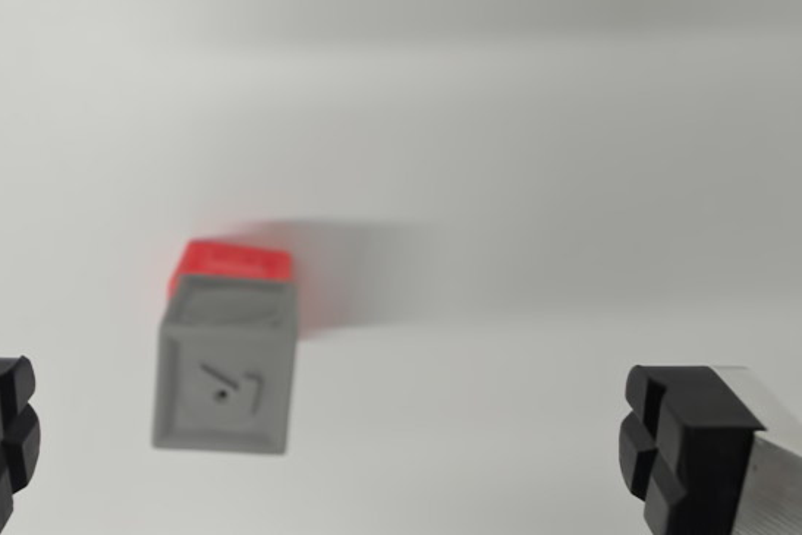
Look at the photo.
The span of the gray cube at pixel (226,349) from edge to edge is 0.051 m.
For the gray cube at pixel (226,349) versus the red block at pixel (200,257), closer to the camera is the gray cube.
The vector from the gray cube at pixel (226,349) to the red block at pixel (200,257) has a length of 0.088 m.
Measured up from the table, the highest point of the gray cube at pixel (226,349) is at 0.110 m.
